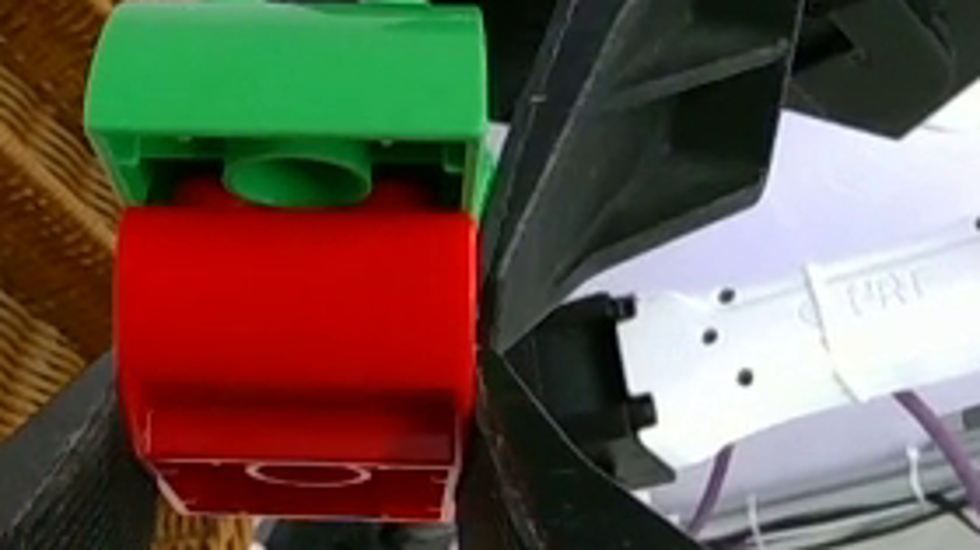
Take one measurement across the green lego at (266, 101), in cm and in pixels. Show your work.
Physical size: about 3.1 cm
Opposite edges: (85, 98), (484, 105)
Apparent size = sqrt((484 - 85)^2 + (105 - 98)^2) = 399 px
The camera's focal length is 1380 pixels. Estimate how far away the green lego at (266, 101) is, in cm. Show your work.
Depth = focal length * physical size / apparent size = 1380 * 3.1 / 399 = 10.7 cm
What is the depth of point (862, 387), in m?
0.52
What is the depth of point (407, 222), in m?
0.11
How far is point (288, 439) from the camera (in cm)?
11.9
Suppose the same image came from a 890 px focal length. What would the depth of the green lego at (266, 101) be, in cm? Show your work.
Depth = focal length * physical size / apparent size = 890 * 3.1 / 399 = 6.9 cm
